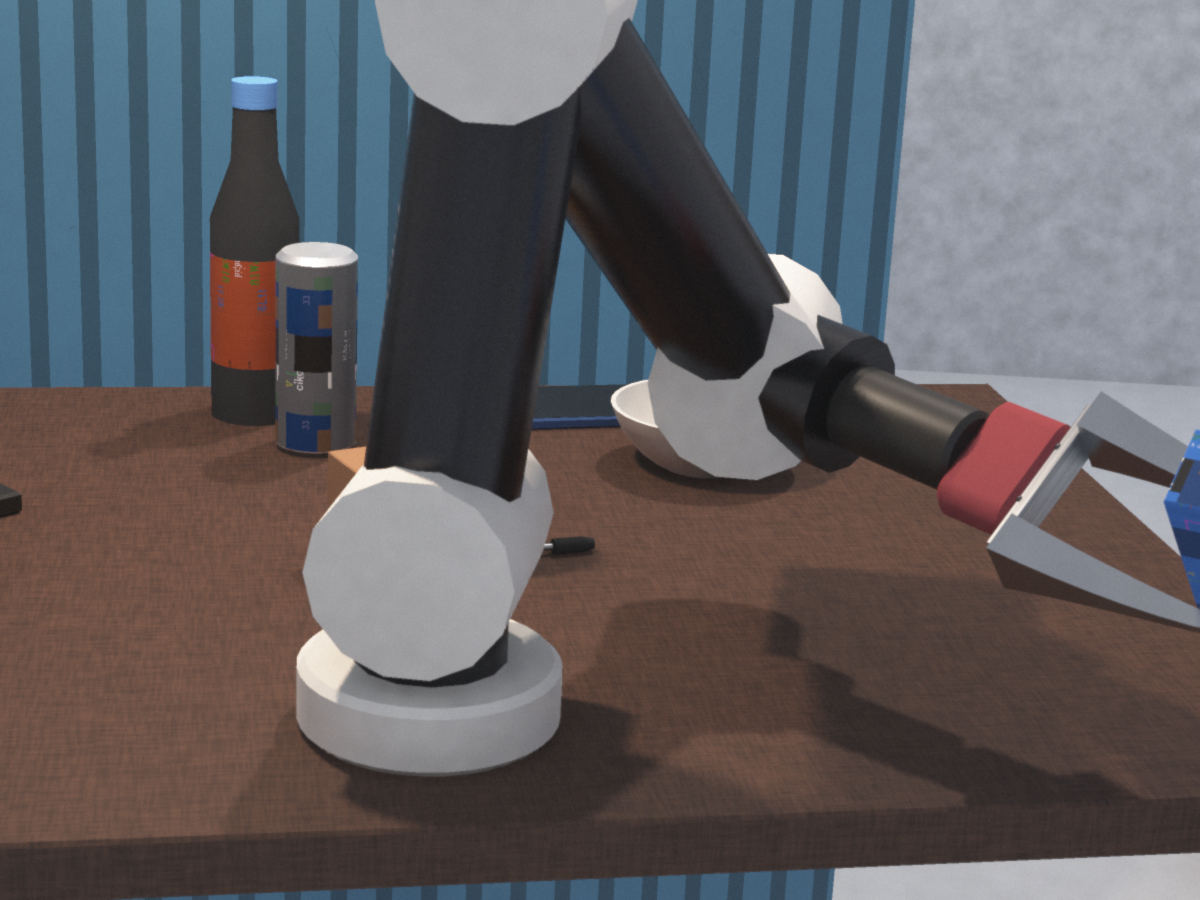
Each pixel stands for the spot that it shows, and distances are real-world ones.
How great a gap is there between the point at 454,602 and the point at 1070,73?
13.304 ft

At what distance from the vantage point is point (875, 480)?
57.71 inches

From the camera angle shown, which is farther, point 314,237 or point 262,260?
point 314,237

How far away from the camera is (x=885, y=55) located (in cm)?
190.7

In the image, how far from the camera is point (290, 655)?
1.16 metres

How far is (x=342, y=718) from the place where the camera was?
1.03m

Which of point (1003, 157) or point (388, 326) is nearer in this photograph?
point (388, 326)

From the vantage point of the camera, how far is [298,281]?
141.5cm

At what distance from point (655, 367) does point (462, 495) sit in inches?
7.55

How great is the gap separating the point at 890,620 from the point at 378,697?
1.110ft

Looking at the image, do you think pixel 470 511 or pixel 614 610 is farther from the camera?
pixel 614 610

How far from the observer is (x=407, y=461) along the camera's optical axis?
1.01 metres

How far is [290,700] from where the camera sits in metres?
1.11

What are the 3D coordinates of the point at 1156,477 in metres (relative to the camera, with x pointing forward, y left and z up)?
(1.067, -0.268, -0.013)

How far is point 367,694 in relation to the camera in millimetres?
1035

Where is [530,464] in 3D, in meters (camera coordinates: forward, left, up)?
(1.087, 0.034, -0.007)

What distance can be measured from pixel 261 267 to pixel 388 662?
51.7 cm
